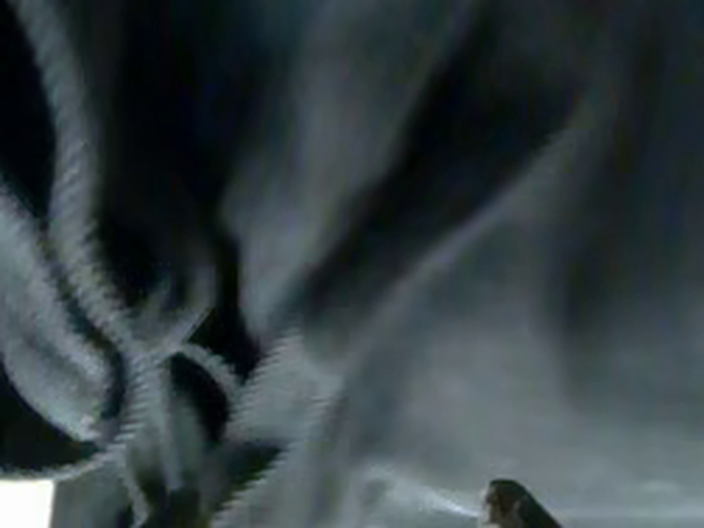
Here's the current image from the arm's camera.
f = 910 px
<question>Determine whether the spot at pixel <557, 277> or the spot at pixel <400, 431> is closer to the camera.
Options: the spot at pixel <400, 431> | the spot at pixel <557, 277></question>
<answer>the spot at pixel <557, 277></answer>
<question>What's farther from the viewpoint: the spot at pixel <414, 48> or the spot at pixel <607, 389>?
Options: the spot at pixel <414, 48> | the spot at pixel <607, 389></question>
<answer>the spot at pixel <607, 389></answer>
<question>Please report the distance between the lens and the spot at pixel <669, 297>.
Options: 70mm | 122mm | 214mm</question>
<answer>122mm</answer>
